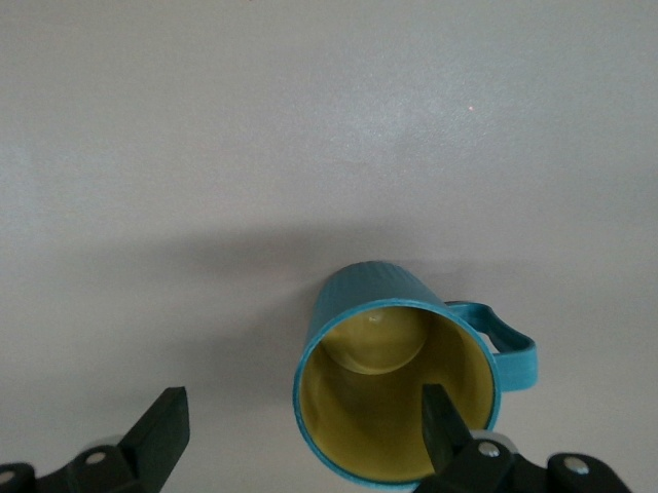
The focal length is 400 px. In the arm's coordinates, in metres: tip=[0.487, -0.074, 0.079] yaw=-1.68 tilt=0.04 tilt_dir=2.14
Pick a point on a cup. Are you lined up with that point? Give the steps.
Cup: at (395, 394)
Spot straight below the gripper: (305, 392)
Gap right in the image ≈ 0.046 m
Gap up in the image ≈ -0.032 m
Image right, in the arm's axes = (cos(yaw), sin(yaw)) = (cos(-1.68), sin(-1.68)) = (-0.109, -0.994)
Image up, in the arm's axes = (-sin(yaw), cos(yaw)) = (0.994, -0.109)
Move = gap right × image right + gap up × image up = 0.046 × (-0.109, -0.994) + (-0.032) × (0.994, -0.109) = (-0.037, -0.042) m
New position = tip + move = (0.487, -0.074) + (-0.037, -0.042) = (0.450, -0.116) m
Length of the move = √((-0.037)² + (-0.042)²) = 0.056 m
Lined up (within 0.02 m)? 0.056 ≥ 0.02, so no
